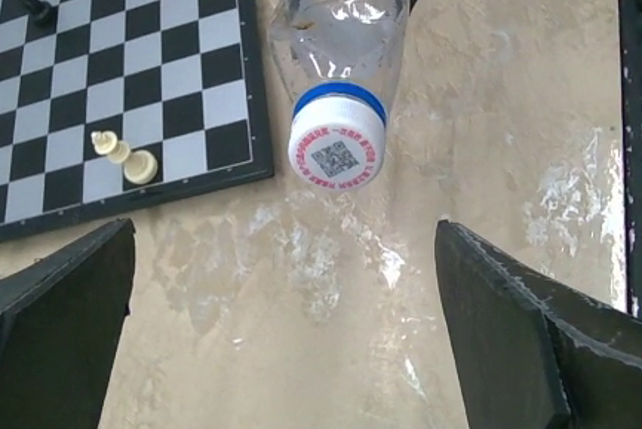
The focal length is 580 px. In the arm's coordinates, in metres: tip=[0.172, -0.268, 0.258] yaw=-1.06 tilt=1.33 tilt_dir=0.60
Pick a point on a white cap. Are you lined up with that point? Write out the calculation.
White cap: pixel (337, 137)
Spot straight below the gripper: (421, 353)
Offset right in the image ≈ 0.011 m, after correcting for the viewing angle (in raw pixels, the point is left of the landing spot)
Offset up in the image ≈ 0.033 m
Image right, in the arm's axes = (cos(yaw), sin(yaw)) = (cos(-1.06), sin(-1.06)) = (0.489, -0.872)
Image up, in the arm's axes = (-sin(yaw), cos(yaw)) = (0.872, 0.489)
Move = offset right * image right + offset up * image up = 0.011 * (0.489, -0.872) + 0.033 * (0.872, 0.489) = (0.034, 0.007) m
Target = tip + move = (0.172, -0.268) + (0.034, 0.007) = (0.206, -0.261) m
Distance to move = sqrt(0.034^2 + 0.007^2) = 0.035 m
Lined up (within 0.02 m)? 0.035 >= 0.02, so no
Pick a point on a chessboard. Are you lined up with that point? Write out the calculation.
Chessboard: pixel (149, 58)
Spot straight below the gripper: (421, 353)
Offset right in the image ≈ -0.205 m
Offset up in the image ≈ 0.240 m
Image right, in the arm's axes = (cos(yaw), sin(yaw)) = (cos(-1.06), sin(-1.06)) = (0.489, -0.872)
Image up, in the arm's axes = (-sin(yaw), cos(yaw)) = (0.872, 0.489)
Move = offset right * image right + offset up * image up = -0.205 * (0.489, -0.872) + 0.240 * (0.872, 0.489) = (0.109, 0.296) m
Target = tip + move = (0.172, -0.268) + (0.109, 0.296) = (0.281, 0.028) m
Distance to move = sqrt(0.109^2 + 0.296^2) = 0.315 m
Lined up (within 0.02 m)? 0.315 >= 0.02, so no
